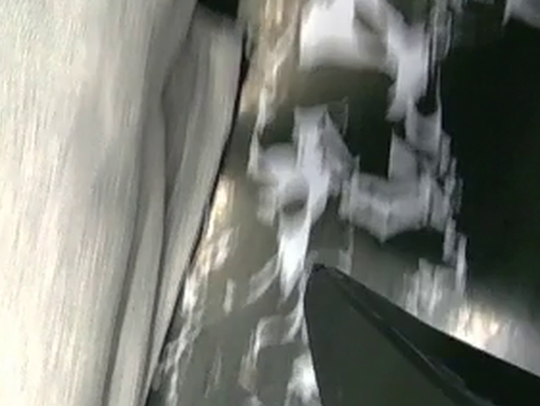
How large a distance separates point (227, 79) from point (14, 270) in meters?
0.082

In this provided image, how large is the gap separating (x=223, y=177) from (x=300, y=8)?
4.2 cm

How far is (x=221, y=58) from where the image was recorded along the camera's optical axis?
16.4 cm

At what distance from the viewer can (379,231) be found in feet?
0.542

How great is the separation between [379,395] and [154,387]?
106 mm

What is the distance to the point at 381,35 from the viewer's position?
0.500 ft

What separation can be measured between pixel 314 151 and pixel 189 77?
3.2cm

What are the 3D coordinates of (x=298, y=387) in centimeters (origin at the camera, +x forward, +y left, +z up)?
(18.5, -0.6, -4.4)

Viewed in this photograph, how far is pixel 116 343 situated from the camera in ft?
0.639

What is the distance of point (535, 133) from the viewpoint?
0.487 ft

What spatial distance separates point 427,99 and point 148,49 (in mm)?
58

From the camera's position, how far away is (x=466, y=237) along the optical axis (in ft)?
0.522

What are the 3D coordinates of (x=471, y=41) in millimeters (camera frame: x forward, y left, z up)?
(147, -37, 30)

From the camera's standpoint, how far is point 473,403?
85 millimetres

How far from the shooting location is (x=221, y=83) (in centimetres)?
16.6

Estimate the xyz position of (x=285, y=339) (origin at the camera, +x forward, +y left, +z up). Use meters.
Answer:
(0.182, -0.003, -0.032)

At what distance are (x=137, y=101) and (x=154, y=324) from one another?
0.061m

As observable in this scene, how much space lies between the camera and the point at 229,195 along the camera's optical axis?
0.175 m
